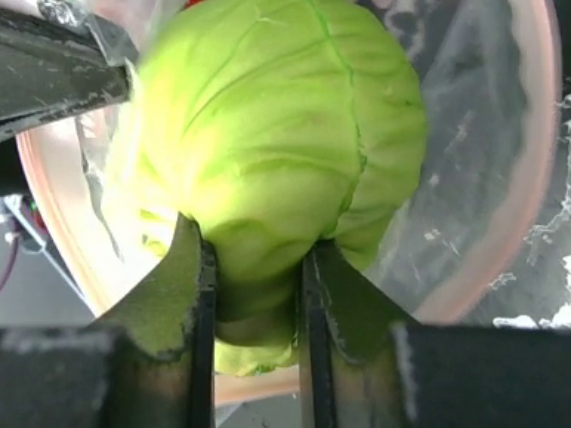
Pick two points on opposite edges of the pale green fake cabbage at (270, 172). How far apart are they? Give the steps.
Real size ~ 7.0 cm
Opposite edges: (138, 69), (375, 255)
Size in pixels = sqrt((375 - 138)**2 + (255 - 69)**2) = 301 px
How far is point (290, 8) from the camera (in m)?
0.128
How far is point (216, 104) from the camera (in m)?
0.119
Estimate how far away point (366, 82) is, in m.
0.120
